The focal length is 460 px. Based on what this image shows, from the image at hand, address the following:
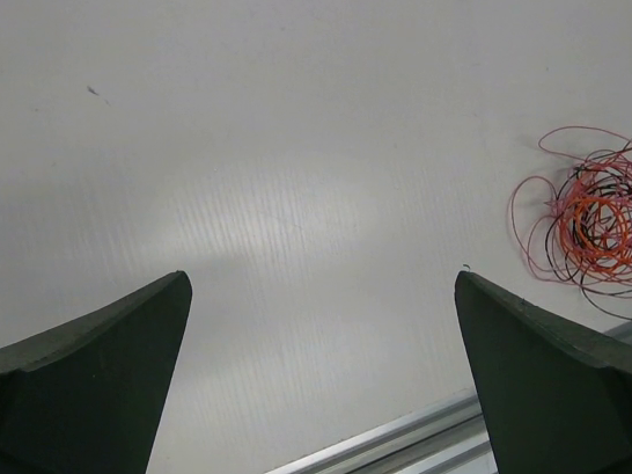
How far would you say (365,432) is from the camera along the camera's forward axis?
343mm

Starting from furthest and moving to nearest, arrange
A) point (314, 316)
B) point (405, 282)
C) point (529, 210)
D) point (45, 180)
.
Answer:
point (529, 210) > point (405, 282) > point (314, 316) > point (45, 180)

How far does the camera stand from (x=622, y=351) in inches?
3.17

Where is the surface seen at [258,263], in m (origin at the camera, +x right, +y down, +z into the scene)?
(-0.042, 0.019, 0.313)

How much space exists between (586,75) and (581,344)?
1.442 feet

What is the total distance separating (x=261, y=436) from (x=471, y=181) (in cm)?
26.2

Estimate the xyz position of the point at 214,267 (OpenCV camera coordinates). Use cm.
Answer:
(-7.0, 2.1, 30.2)

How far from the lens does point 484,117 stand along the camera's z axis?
0.385 m

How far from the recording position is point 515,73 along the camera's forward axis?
39.8 cm

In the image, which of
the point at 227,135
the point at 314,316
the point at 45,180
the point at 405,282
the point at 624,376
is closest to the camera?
the point at 624,376

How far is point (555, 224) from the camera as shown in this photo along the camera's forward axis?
0.412m

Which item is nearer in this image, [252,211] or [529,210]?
[252,211]

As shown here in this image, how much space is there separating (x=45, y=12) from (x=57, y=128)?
0.234 feet

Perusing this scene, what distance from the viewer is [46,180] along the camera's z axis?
266 millimetres

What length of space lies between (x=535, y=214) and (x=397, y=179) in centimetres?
14.8

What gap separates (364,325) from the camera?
34.3 centimetres

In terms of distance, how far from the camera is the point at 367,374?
0.344m

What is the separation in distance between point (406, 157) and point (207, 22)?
176 mm

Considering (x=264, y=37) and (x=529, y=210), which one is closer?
(x=264, y=37)

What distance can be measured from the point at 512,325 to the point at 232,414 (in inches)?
9.84

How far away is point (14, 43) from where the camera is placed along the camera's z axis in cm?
26.2

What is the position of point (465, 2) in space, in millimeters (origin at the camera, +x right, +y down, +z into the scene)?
(128, -202, 380)

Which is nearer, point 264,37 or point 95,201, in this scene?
point 95,201
